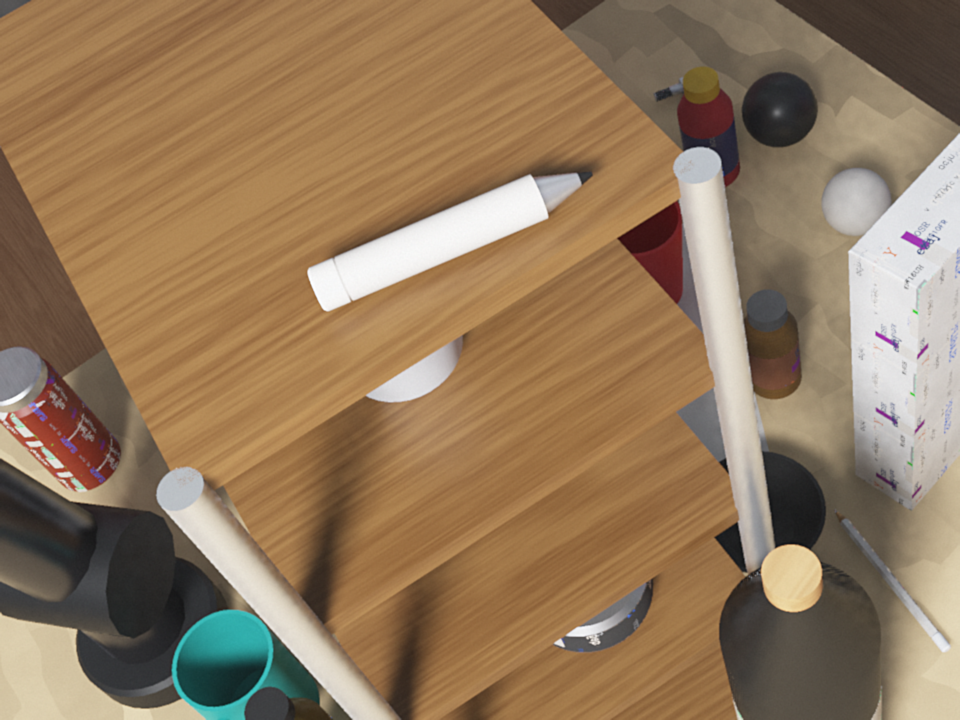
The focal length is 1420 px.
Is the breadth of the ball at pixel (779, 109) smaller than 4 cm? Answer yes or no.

No

